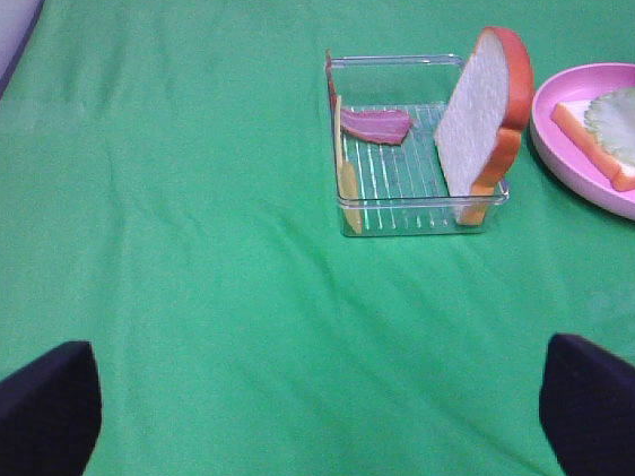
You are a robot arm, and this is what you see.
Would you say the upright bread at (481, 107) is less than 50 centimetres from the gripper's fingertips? Yes
